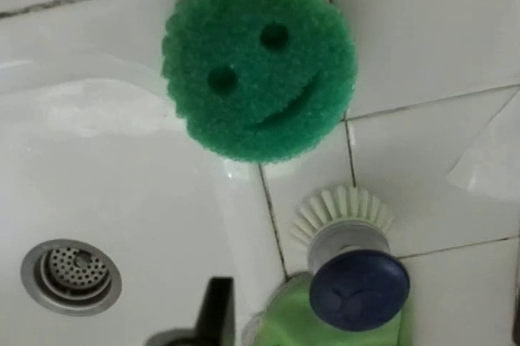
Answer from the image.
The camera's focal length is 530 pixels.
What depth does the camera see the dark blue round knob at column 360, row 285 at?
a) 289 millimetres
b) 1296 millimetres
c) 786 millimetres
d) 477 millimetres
a
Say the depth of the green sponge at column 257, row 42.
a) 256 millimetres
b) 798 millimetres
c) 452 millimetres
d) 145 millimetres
a
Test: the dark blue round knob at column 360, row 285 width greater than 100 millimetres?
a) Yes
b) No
b
